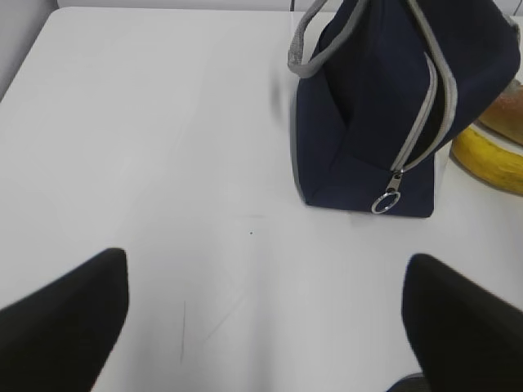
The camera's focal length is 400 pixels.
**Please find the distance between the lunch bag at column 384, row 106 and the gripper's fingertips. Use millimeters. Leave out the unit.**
227

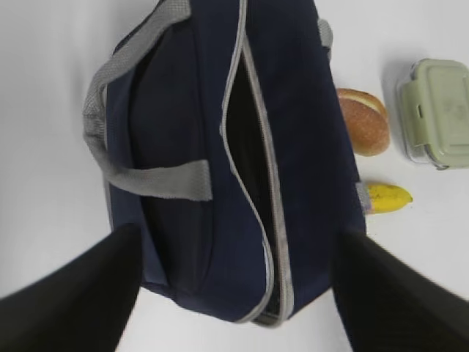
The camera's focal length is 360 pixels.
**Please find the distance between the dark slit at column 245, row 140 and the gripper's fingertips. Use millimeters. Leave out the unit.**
65

